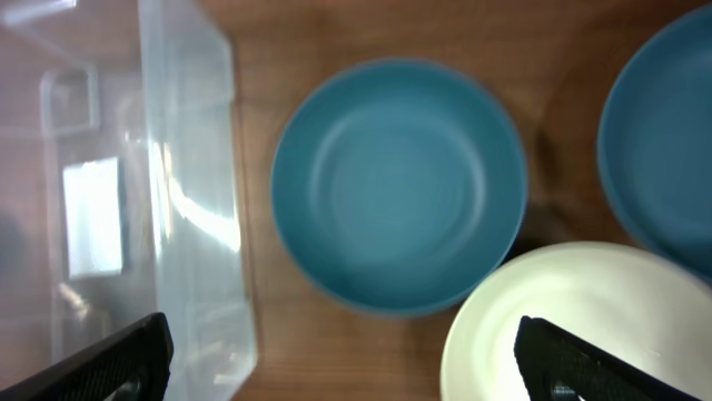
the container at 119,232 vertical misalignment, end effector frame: 121 millimeters down
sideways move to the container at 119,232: 253 millimeters left
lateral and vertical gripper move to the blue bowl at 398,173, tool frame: 40 millimeters right / 45 millimeters down
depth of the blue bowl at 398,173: 331 millimeters
